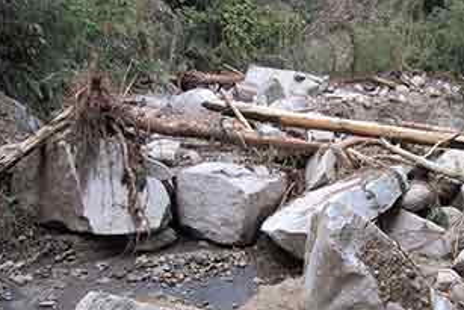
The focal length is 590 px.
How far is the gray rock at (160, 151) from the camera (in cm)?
492.4
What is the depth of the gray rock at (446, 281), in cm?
340.6
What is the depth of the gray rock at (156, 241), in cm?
420.3
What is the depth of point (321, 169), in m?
4.86
